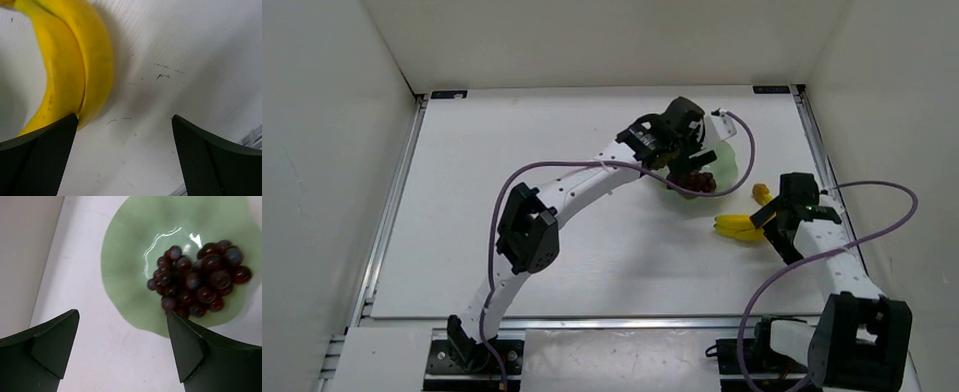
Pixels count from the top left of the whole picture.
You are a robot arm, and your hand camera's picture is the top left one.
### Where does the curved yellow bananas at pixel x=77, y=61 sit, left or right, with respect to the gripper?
Left

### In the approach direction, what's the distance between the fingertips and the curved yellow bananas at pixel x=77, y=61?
21 millimeters

